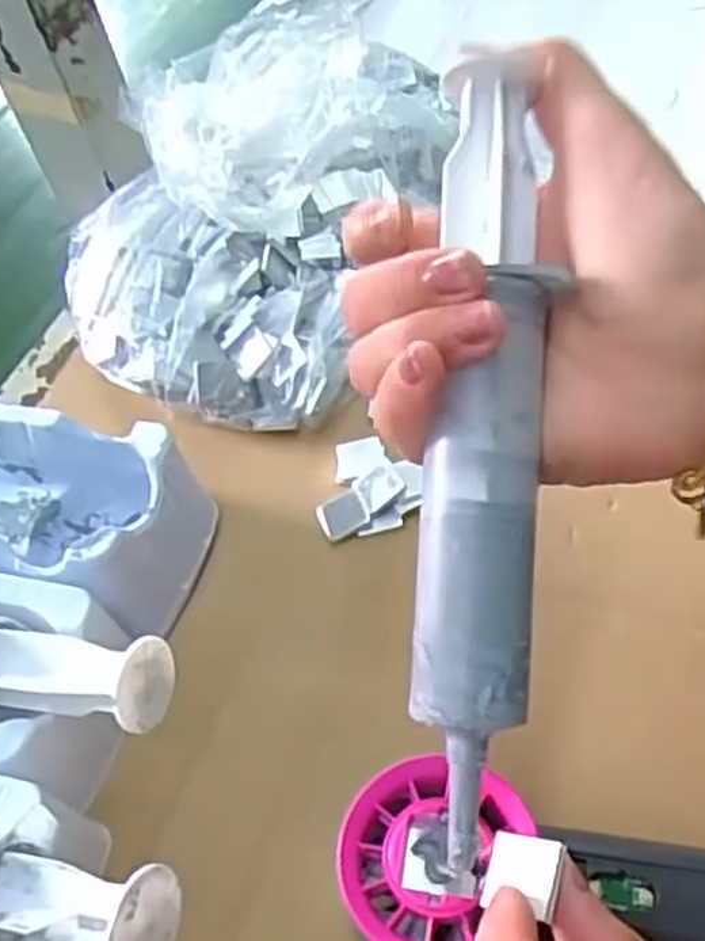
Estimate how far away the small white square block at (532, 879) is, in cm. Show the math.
Edges: (557, 841), (540, 922)
Real size ≈ 2.3 cm
Apparent size = √((557 - 540)² + (922 - 841)²) = 83 px
Focal length ≈ 930 px
Depth = focal length × real size / apparent size = 930 × 2.3 / 83 = 25.8 cm
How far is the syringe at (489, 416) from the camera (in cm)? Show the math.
Edges: (515, 56), (464, 873)
Real size ≈ 21.9 cm
Apparent size = √((515 - 464)² + (873 - 56)²) = 819 px
Depth = focal length × real size / apparent size = 930 × 21.9 / 819 = 24.9 cm
